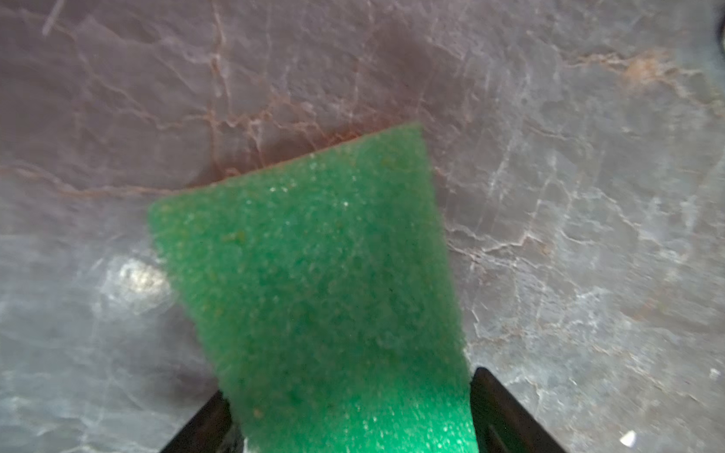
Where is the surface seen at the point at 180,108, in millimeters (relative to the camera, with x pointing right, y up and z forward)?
(-49, 30, 78)

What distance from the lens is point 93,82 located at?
7.2cm

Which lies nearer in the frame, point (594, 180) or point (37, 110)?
point (37, 110)

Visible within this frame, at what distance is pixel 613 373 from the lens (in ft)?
0.469

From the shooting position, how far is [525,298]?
120mm

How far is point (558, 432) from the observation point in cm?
14.3

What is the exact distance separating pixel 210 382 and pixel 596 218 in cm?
15.4

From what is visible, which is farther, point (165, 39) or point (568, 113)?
point (568, 113)

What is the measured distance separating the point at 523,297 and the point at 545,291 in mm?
10

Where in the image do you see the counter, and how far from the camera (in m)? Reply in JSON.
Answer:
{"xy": [578, 187], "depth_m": 0.115}

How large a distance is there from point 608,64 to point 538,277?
0.255ft

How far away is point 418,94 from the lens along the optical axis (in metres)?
0.092

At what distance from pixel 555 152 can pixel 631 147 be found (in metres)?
0.036

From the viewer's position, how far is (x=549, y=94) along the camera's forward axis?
0.103m

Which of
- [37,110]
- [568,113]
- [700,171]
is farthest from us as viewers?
[700,171]

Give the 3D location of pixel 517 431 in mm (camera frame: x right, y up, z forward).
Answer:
(36, -44, 69)

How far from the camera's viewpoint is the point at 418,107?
0.306ft

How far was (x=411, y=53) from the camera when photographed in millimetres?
89
